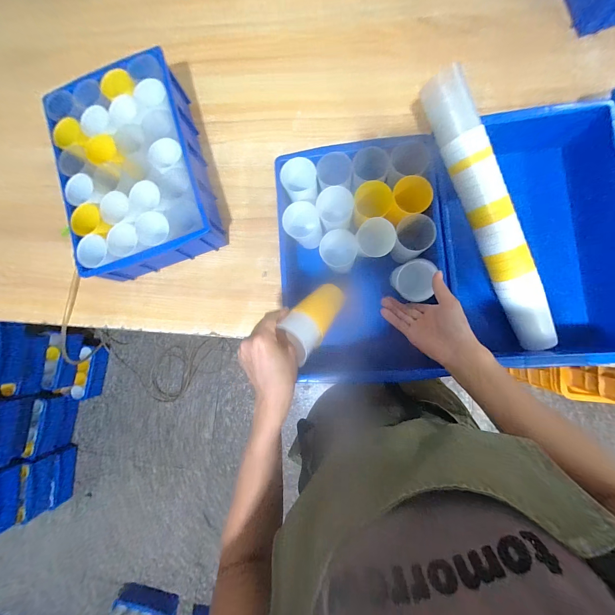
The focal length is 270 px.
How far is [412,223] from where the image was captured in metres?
0.451

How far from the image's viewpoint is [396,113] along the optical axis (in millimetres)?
561

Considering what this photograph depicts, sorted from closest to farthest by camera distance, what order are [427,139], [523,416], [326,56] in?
1. [523,416]
2. [427,139]
3. [326,56]

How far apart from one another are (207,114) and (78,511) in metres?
1.798

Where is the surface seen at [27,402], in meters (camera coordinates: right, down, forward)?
(-1.179, 0.400, 1.149)

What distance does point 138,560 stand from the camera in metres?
1.239

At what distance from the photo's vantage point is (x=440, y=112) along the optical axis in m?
0.420

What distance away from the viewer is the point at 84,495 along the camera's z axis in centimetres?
129.1

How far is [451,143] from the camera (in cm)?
42.2

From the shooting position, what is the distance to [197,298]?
1.962 feet

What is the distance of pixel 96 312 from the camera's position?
623 millimetres

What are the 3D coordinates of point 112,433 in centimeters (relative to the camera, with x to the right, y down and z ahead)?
(-96.8, 62.6, 135.4)

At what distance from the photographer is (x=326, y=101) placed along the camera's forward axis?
0.584 metres

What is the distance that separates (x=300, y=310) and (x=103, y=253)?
39.4 centimetres

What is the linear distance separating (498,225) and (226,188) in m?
0.526

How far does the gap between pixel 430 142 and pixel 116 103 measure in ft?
1.922

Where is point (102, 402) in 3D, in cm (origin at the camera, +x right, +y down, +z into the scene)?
(-103.0, 47.5, 137.0)

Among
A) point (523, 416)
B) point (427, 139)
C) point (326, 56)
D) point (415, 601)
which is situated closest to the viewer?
point (415, 601)

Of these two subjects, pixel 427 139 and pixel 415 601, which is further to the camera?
pixel 427 139

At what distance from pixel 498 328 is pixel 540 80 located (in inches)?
19.16

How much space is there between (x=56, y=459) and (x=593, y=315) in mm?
1942

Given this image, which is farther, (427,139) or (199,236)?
(199,236)

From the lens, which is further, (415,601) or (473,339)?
(473,339)
